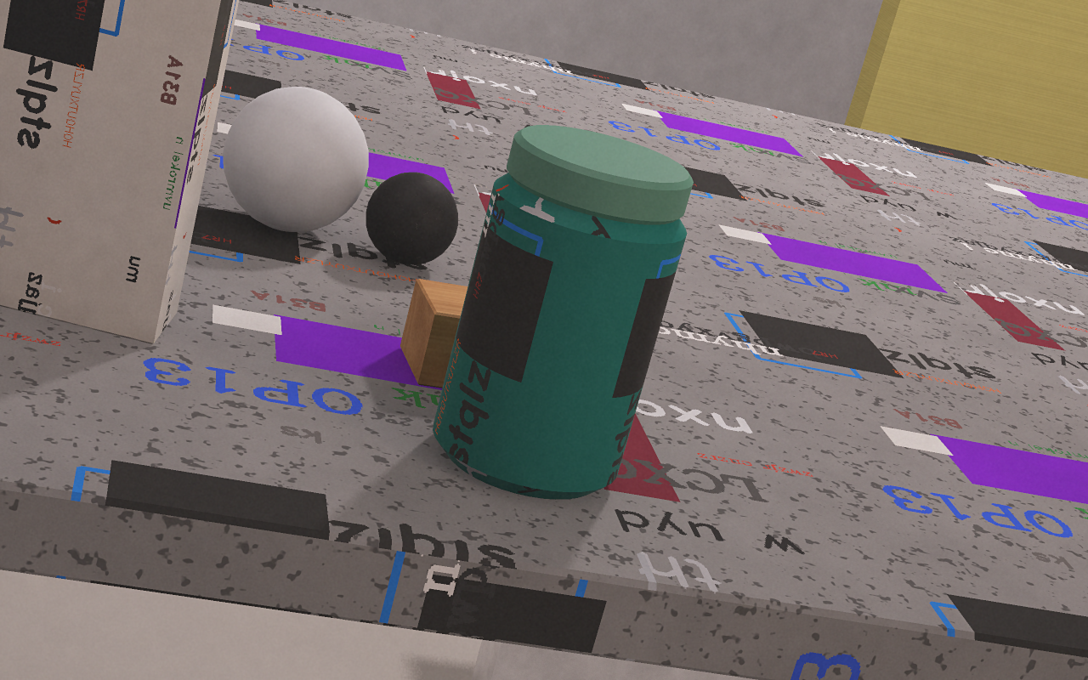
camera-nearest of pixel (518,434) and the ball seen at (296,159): pixel (518,434)
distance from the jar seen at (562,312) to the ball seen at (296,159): 24.6 centimeters
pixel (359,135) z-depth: 84.9 centimeters
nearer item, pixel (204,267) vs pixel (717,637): pixel (717,637)
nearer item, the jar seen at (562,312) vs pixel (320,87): the jar seen at (562,312)
